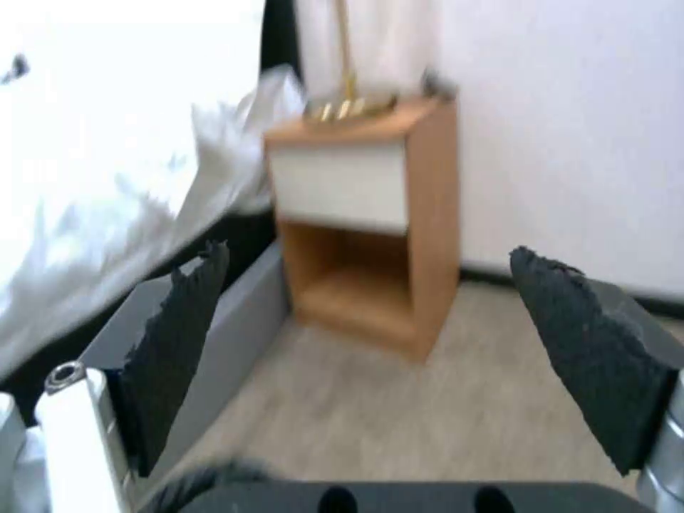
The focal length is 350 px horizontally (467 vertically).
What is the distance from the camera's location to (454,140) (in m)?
0.881

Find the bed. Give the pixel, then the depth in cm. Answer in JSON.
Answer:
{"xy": [106, 214], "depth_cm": 59.5}

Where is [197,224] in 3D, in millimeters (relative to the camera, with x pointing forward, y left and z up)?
(732, 308, 52)

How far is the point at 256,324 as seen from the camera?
0.892 metres

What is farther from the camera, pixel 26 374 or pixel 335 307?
pixel 335 307

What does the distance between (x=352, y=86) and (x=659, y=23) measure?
1.977 feet

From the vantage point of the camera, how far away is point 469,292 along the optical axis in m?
1.000

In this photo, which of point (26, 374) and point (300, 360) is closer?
point (26, 374)

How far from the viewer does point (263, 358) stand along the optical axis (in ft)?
3.064

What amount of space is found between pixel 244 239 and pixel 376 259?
41.5 centimetres

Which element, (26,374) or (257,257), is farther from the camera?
(257,257)

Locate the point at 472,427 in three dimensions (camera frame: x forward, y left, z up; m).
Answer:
(0.686, -0.259, -0.256)

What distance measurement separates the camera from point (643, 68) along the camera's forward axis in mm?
686

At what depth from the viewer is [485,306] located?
94.6cm

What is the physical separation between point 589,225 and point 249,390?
879 mm

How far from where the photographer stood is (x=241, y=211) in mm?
879

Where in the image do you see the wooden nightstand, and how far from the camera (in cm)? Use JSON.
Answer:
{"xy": [363, 214], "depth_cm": 75.6}

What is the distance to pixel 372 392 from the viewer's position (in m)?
0.795

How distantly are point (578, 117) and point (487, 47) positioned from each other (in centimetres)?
23.7
